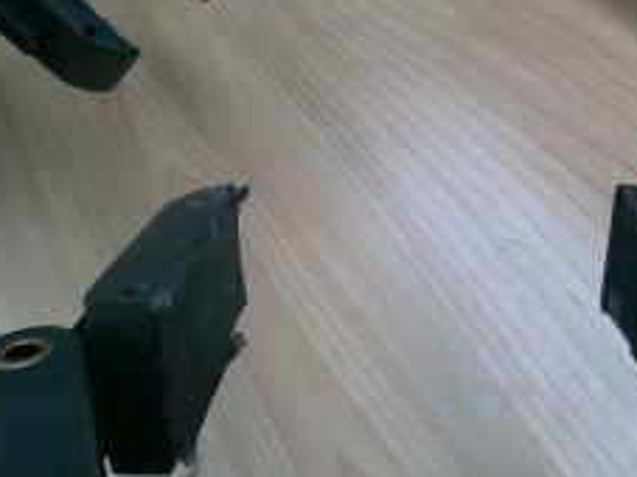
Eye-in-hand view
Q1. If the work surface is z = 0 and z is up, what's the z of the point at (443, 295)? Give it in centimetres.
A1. About 0.0 cm.

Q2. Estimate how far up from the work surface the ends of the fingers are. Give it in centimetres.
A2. About 7.7 cm.

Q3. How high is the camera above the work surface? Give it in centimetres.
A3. About 17.5 cm.

